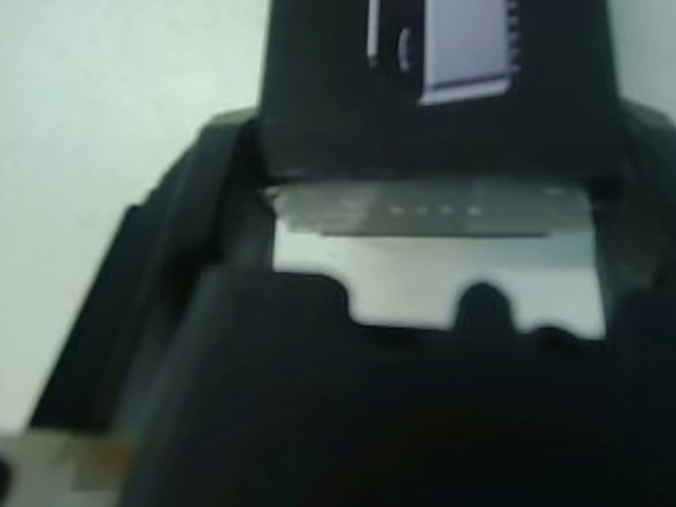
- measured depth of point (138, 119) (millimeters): 163
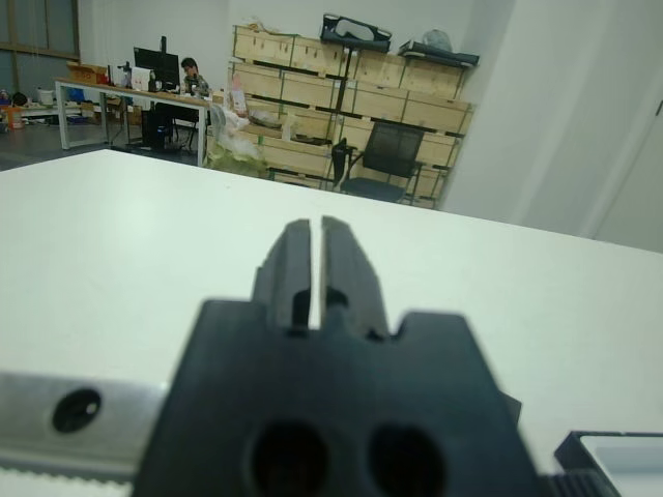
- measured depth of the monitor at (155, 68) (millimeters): 3246
